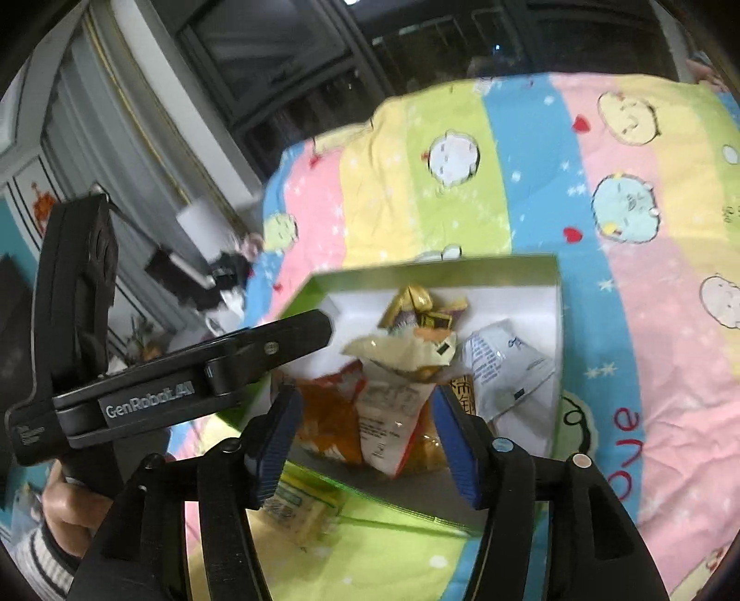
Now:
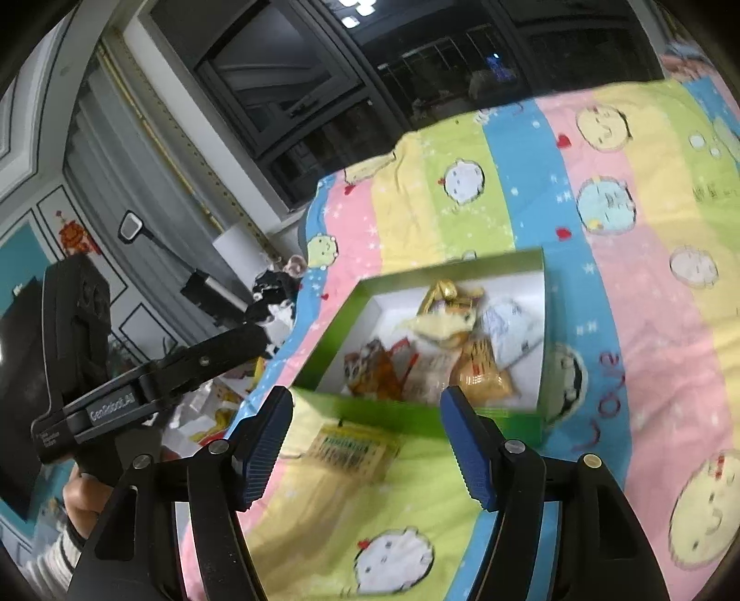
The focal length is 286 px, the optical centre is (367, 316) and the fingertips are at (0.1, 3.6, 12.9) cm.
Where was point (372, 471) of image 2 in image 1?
[306, 532]
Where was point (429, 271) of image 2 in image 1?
[400, 270]
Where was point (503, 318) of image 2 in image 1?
[494, 350]
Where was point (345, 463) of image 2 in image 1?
[276, 514]
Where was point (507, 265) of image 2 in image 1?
[504, 271]
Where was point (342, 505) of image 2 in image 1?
[273, 564]
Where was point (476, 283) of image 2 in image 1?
[459, 291]
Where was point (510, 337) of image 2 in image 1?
[501, 379]
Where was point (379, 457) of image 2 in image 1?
[315, 516]
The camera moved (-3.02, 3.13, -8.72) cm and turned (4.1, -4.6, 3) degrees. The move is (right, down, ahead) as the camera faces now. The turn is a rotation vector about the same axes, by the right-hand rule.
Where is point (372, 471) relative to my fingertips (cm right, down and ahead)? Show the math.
Same point in image 1: (306, 532)
Lens distortion: too large to triangulate
Depth ≈ 24.9 cm
Right of the camera ≈ 0.5 cm
Down from the camera ≈ 15.1 cm
From the fingertips = (right, down, depth) - fingertips = (0.5, 15.1, 24.9) - (0.1, 3.6, 12.9) = (0.4, 11.5, 12.0) cm
If I closed now, would that point be between the fingertips? no
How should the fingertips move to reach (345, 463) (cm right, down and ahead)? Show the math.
Same point in image 1: (276, 514)
Lens distortion: too large to triangulate
Depth ≈ 27.0 cm
Right of the camera ≈ -2.3 cm
Down from the camera ≈ 15.4 cm
From the fingertips = (right, down, depth) - fingertips = (-2.3, 15.4, 27.0) - (0.1, 3.6, 12.9) = (-2.4, 11.8, 14.1) cm
If I closed now, would that point be between the fingertips? no
